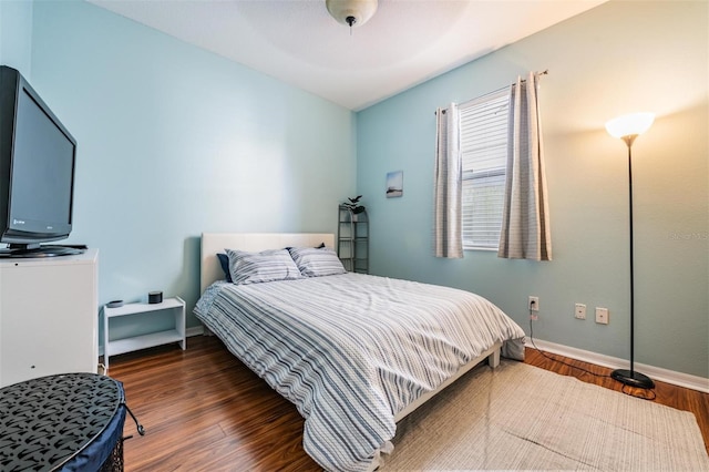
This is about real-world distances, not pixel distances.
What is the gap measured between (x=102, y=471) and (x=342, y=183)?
141 inches

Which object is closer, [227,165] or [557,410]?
[557,410]

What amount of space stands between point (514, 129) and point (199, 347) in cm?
330

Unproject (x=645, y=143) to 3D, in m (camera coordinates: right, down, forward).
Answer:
(2.04, -0.65, 2.00)

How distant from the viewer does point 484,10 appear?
218cm

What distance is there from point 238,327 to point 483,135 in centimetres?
276

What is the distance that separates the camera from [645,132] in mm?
2002

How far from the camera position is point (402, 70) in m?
3.03

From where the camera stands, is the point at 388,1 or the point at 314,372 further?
the point at 388,1

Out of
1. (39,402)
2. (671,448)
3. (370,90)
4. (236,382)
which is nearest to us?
(39,402)

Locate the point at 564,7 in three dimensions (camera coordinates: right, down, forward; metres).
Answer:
(1.60, -1.74, 2.18)

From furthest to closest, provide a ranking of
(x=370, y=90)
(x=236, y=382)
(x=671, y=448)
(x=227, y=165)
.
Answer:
1. (x=370, y=90)
2. (x=227, y=165)
3. (x=236, y=382)
4. (x=671, y=448)

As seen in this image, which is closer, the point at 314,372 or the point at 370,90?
the point at 314,372

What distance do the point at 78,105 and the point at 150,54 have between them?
0.74 metres

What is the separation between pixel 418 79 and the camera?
320 cm

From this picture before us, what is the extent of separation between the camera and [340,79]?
3.24 m

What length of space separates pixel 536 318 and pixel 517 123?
1686 millimetres

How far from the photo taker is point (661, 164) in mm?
1947

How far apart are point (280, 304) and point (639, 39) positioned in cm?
309

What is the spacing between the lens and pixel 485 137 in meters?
2.79

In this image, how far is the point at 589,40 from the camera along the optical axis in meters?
2.21

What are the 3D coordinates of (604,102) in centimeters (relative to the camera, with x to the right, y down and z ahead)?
(188, -100, 215)

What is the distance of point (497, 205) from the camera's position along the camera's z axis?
271 cm
